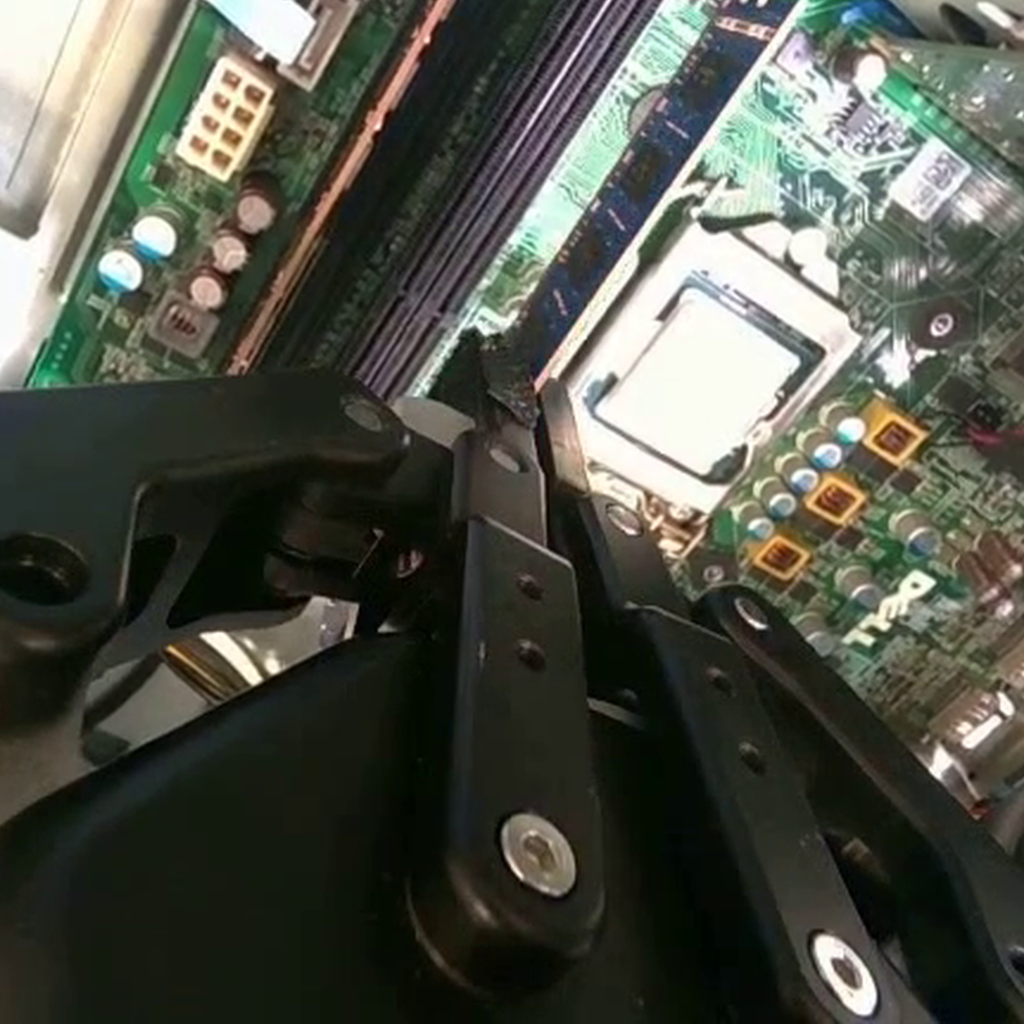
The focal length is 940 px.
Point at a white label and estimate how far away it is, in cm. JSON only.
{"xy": [918, 583], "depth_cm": 22.9}
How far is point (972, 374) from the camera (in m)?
0.202
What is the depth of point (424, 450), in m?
0.121
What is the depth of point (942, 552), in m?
0.225
